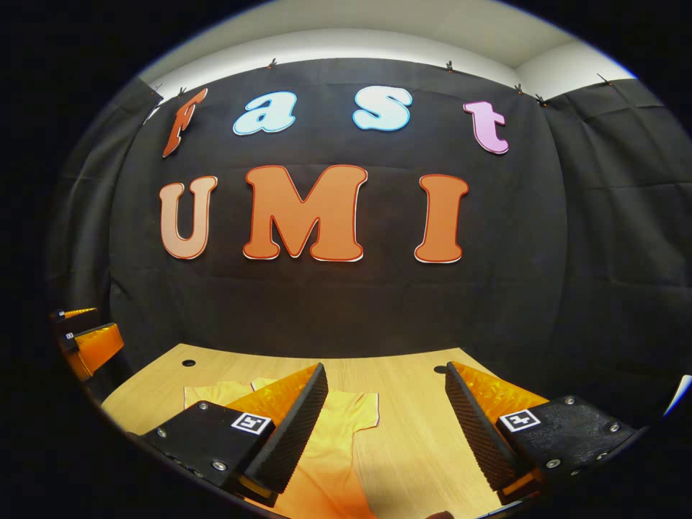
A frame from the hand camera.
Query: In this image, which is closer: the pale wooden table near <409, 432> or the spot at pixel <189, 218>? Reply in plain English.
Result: Of the pale wooden table near <409, 432> and the spot at pixel <189, 218>, the one in front from the camera's view is the pale wooden table near <409, 432>.
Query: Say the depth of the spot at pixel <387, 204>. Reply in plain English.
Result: From where the picture was taken, the spot at pixel <387, 204> is about 63.2 cm away.
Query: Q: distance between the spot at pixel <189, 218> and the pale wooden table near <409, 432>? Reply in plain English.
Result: Taking depth into account, the spot at pixel <189, 218> and the pale wooden table near <409, 432> are 87.9 cm apart.
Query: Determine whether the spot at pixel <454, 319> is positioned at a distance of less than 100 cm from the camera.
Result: yes
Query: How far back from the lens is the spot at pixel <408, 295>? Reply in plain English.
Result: In this image, the depth of the spot at pixel <408, 295> is roughly 67.5 cm.
